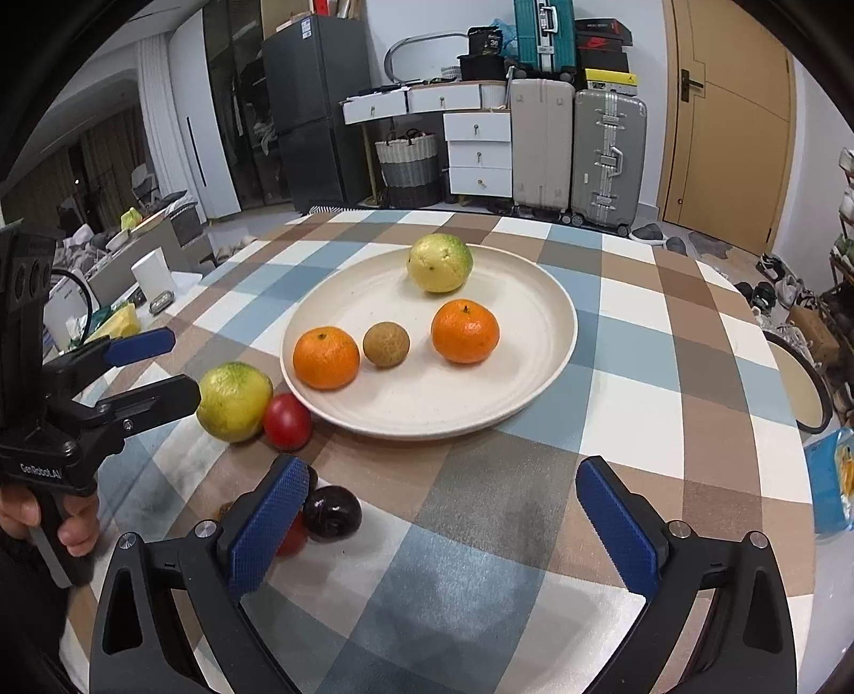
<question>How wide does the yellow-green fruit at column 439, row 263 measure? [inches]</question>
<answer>2.2 inches</answer>
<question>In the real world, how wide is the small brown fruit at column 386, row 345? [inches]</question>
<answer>1.2 inches</answer>
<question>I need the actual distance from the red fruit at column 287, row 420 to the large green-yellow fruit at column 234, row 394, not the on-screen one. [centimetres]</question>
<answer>3.8 centimetres</answer>
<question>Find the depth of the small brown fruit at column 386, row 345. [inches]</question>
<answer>8.4 inches</answer>
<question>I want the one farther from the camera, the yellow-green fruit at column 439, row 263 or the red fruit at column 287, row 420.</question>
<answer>The yellow-green fruit</answer>
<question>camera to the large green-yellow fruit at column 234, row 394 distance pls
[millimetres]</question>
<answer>166 millimetres</answer>
